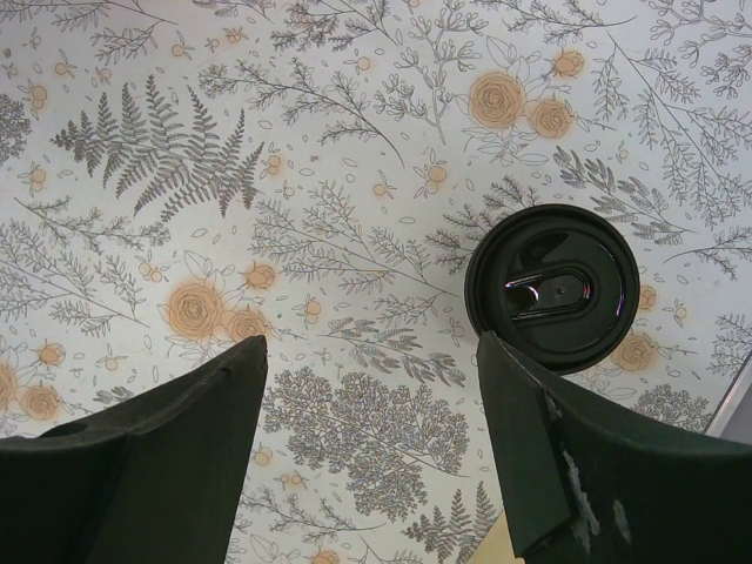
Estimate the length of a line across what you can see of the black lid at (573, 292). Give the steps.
True size ≈ 8.5 cm
Opposite edges: (479, 244), (631, 322)
Apparent size = √((631 - 479)² + (322 - 244)²) = 171 px
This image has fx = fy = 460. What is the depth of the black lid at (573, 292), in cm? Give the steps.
Distance from the camera = focal length × true size / apparent size = 460 × 8.5 / 171 = 22.9 cm
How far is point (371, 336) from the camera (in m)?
0.337
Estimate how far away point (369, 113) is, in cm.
32.7
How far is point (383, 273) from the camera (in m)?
0.334
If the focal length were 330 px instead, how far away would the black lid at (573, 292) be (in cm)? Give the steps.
Distance from the camera = focal length × true size / apparent size = 330 × 8.5 / 171 = 16.4 cm
